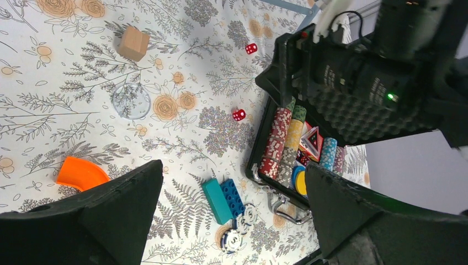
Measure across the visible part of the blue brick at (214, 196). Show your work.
Actual span ~ 7.8 cm
Edges: (208, 181), (226, 222)
Apparent span = sqrt((226 - 208)**2 + (222 - 181)**2) = 45 px
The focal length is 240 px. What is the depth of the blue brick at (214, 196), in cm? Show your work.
Depth = focal length * actual span / apparent span = 240 * 7.8 / 45 = 41.6 cm
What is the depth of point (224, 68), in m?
0.449
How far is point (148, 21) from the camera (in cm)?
36.0
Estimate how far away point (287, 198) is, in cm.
47.6
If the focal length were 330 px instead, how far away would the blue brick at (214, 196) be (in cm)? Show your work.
Depth = focal length * actual span / apparent span = 330 * 7.8 / 45 = 57.2 cm
